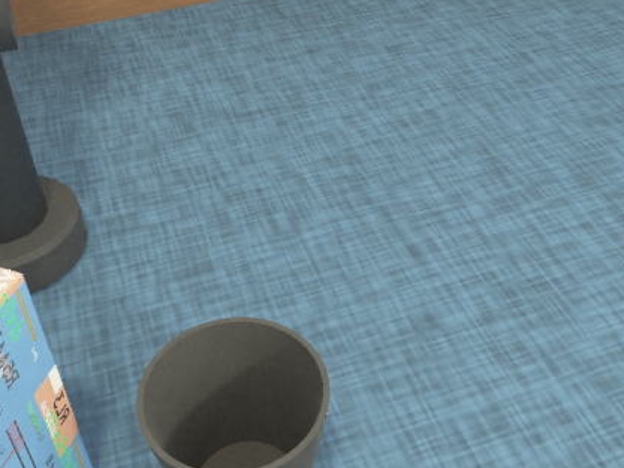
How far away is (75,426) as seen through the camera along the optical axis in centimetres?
40.5

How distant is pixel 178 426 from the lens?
1.354 ft

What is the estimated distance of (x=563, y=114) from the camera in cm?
68.3

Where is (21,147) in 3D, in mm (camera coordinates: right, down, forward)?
(-185, -55, 504)

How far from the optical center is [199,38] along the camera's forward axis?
2.607ft

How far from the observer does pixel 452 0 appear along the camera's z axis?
84.0 centimetres

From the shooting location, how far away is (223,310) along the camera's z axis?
52.8cm

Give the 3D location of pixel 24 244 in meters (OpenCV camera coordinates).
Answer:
(-0.190, 0.007, 0.527)

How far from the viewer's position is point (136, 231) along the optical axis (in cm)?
58.6

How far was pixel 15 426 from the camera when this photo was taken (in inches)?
13.92

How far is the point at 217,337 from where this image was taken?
40.7 cm

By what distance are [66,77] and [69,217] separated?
0.252 metres

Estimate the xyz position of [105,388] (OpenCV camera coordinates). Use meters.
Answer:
(-0.124, 0.092, 0.485)
